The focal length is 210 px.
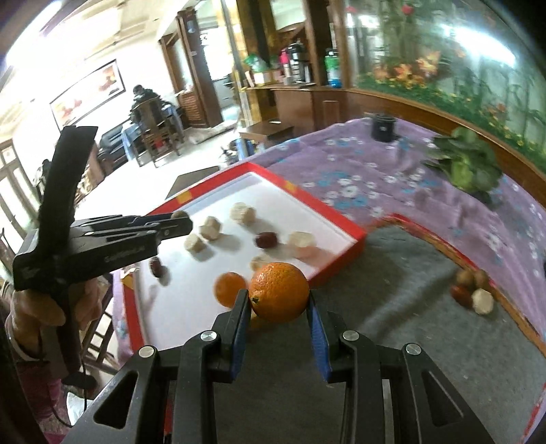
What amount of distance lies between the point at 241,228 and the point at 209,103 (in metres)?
3.75

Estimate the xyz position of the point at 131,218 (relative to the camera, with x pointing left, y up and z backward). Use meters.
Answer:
(0.148, 0.025, -0.178)

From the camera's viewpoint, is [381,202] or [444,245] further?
[381,202]

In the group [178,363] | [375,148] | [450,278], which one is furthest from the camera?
[375,148]

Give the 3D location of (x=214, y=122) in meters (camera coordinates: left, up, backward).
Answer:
(1.083, 2.130, -3.178)

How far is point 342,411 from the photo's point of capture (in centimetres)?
12.3

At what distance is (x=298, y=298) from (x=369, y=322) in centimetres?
10.9

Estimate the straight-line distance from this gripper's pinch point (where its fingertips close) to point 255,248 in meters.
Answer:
0.12

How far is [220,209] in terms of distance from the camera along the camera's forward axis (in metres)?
0.31

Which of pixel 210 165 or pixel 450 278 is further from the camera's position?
pixel 210 165

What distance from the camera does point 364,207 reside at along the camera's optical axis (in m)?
0.28

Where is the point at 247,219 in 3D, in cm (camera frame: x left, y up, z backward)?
(3.5, 3.0, -26.5)

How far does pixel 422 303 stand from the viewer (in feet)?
0.55

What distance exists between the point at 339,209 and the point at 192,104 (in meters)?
4.16

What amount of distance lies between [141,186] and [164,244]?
2.60 metres

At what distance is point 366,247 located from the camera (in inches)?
8.88

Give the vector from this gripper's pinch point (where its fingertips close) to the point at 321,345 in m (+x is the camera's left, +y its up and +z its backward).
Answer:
(-0.017, -0.004, 0.055)

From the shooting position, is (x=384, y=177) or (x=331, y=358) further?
(x=384, y=177)

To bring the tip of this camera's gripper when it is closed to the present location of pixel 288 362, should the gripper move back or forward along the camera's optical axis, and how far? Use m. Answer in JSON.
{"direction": "forward", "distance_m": 0.029}

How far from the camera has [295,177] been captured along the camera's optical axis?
1.168ft

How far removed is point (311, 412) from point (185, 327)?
0.14 meters

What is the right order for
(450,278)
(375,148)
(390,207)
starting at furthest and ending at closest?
(375,148) → (390,207) → (450,278)

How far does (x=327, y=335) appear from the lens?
0.245 feet

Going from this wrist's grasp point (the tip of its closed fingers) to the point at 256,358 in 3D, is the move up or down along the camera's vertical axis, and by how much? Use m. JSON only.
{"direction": "down", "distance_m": 0.065}

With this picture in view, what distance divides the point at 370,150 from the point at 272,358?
0.43 metres

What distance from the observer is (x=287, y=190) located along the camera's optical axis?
30.2 centimetres

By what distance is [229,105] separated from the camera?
146.75 inches
